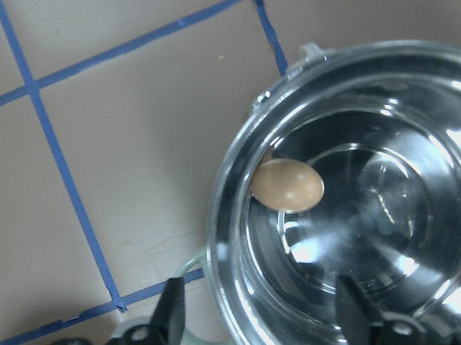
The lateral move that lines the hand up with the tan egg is 3 cm right.
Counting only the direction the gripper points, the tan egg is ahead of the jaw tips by 10 cm.
